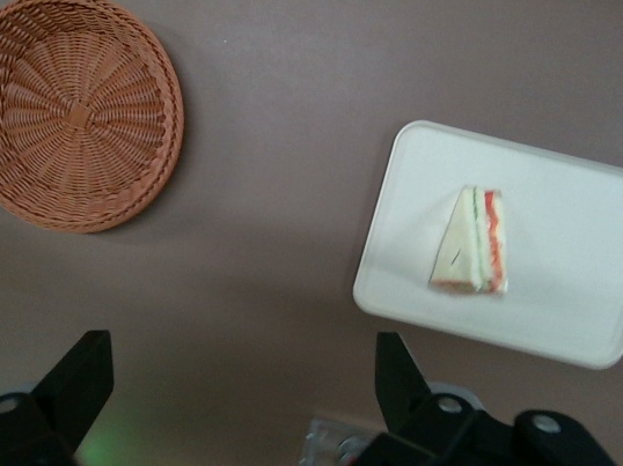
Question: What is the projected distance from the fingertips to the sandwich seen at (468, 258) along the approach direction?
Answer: 35.1 cm

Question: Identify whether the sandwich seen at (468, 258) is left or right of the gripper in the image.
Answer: right

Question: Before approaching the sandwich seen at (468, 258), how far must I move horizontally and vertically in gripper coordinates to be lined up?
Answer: right 23.4 cm, down 8.2 cm

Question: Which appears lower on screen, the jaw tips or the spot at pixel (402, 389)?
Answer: the spot at pixel (402, 389)

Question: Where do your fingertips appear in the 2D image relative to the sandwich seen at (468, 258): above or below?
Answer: below

